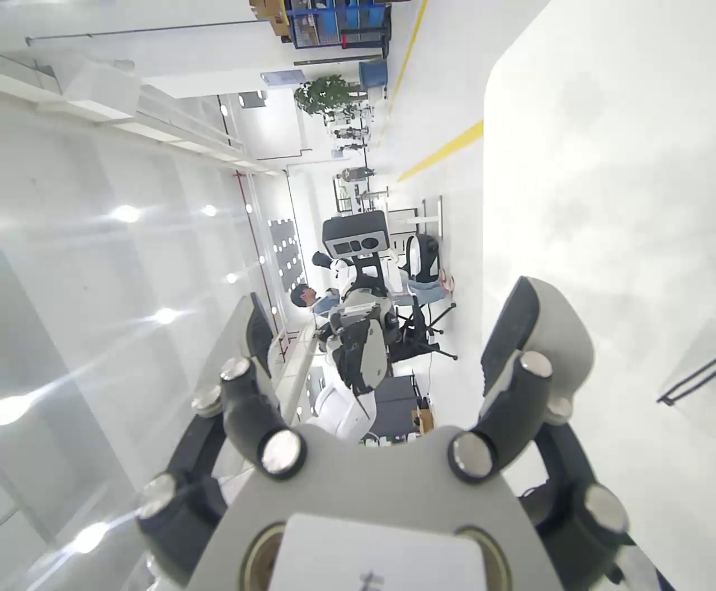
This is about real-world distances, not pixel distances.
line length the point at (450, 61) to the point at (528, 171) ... 2.5 m
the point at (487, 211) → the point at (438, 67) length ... 2.7 m
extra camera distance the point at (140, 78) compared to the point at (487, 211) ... 3.6 m
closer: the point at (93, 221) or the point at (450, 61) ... the point at (450, 61)
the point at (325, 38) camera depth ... 4.0 m
